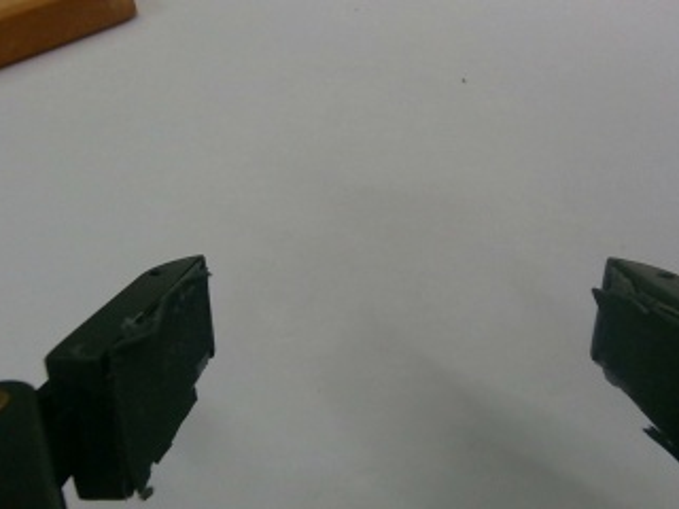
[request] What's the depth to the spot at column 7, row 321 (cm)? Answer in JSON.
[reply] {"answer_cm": 15.5}
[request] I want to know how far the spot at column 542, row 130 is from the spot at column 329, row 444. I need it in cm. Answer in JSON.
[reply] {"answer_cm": 15.3}
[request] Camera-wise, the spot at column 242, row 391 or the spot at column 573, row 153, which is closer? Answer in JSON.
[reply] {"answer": "spot at column 242, row 391"}
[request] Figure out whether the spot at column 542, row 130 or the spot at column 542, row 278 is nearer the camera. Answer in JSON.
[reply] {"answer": "spot at column 542, row 278"}
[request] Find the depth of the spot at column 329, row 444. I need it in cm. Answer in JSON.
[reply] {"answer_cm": 12.9}
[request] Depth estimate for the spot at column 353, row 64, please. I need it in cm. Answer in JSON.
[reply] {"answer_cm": 22.4}
